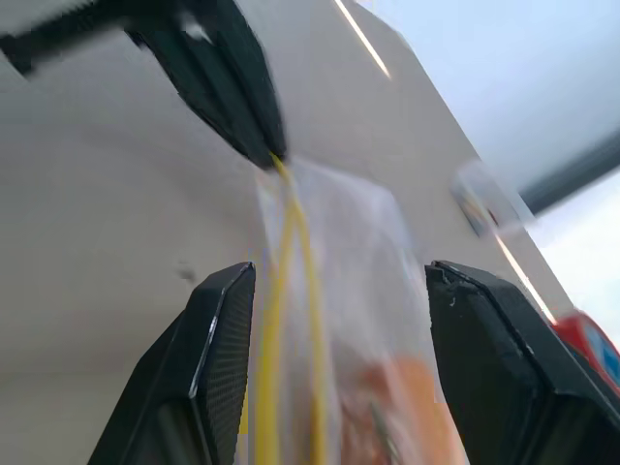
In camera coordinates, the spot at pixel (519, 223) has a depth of 50.4 centimeters.
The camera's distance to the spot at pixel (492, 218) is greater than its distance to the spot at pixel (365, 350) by 25.6 centimeters.
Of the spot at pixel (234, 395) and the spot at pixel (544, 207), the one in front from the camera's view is the spot at pixel (234, 395).
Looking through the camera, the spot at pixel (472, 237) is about 48.9 centimeters away.
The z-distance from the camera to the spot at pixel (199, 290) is 7.7 centimeters.
